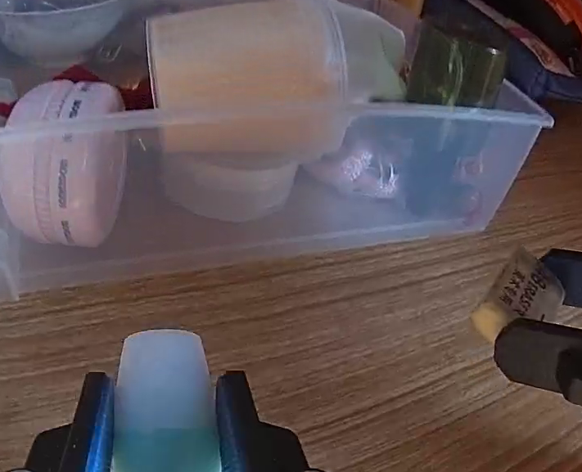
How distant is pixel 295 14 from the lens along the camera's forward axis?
0.165m

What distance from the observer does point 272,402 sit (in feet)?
0.532

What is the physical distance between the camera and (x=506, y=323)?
5.19 inches

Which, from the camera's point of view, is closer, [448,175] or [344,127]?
[344,127]

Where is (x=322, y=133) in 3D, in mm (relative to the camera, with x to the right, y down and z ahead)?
(11, -34, 166)

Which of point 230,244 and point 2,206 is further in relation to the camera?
point 230,244

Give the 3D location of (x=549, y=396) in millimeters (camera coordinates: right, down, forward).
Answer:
(115, 65, 189)

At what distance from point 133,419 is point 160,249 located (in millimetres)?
86

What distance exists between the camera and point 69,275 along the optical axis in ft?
0.551

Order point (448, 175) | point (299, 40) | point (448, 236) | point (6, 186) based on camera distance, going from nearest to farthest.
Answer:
point (6, 186), point (299, 40), point (448, 175), point (448, 236)

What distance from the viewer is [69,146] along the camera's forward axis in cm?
13.1

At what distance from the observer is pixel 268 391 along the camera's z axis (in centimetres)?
16.5

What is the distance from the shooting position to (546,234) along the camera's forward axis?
0.279m

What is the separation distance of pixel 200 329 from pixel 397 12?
0.240 m

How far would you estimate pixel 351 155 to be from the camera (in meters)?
0.181

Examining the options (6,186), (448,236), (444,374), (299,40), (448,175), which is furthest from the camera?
(448,236)

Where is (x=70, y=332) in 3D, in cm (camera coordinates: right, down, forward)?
(-7.7, 3.4, 16.3)

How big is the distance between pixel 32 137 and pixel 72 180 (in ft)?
0.068

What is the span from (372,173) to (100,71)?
0.181 meters

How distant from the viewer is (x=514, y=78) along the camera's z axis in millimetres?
374

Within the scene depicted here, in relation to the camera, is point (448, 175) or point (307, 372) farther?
point (448, 175)

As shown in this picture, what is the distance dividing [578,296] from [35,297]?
7.73 inches

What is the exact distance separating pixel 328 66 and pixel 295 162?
0.114 ft
